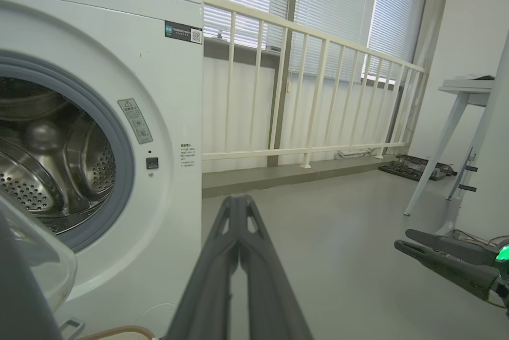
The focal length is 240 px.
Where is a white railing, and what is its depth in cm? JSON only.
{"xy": [380, 109], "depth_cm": 223.9}
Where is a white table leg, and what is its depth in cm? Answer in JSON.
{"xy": [461, 102], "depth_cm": 118.6}
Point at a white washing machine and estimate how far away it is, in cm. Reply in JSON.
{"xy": [68, 65], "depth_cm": 34.3}
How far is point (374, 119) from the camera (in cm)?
228.9
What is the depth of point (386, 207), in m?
1.452
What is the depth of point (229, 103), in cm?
144.1
